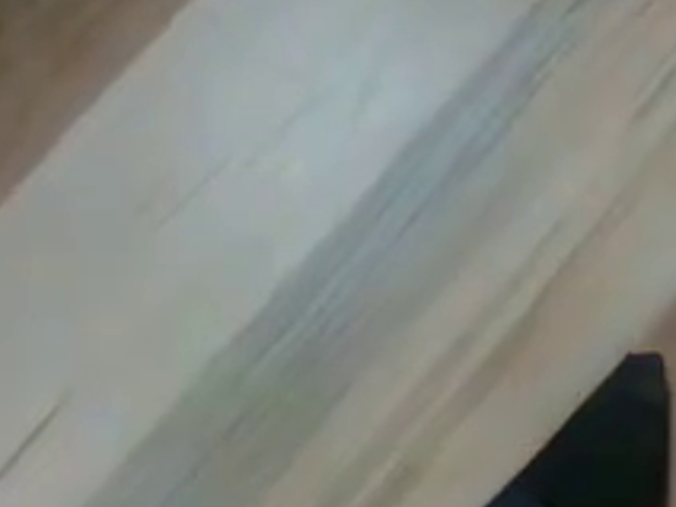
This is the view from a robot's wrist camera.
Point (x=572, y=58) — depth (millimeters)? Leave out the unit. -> 177
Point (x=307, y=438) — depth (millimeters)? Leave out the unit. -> 183
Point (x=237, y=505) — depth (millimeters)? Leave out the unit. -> 184
